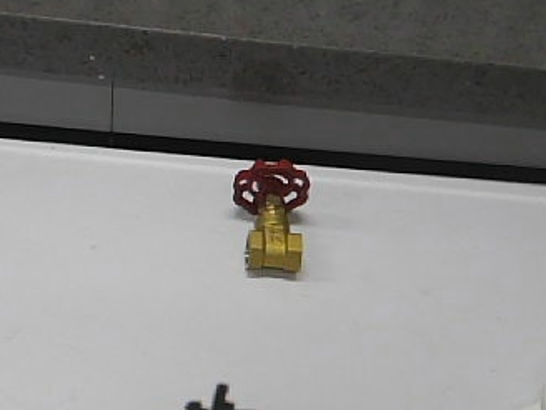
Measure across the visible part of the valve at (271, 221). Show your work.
Real span ≈ 7.1 cm
Opposite edges: (271, 162), (271, 267)
Apparent span = 267 - 162 = 105 px
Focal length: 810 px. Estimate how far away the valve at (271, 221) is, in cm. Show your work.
Distance from the camera = focal length × real span / apparent span = 810 × 7.1 / 105 = 54.8 cm
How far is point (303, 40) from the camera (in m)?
0.55
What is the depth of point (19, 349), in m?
0.45
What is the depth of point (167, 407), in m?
0.43
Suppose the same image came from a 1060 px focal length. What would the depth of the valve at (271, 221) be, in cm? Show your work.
Distance from the camera = focal length × real span / apparent span = 1060 × 7.1 / 105 = 71.7 cm
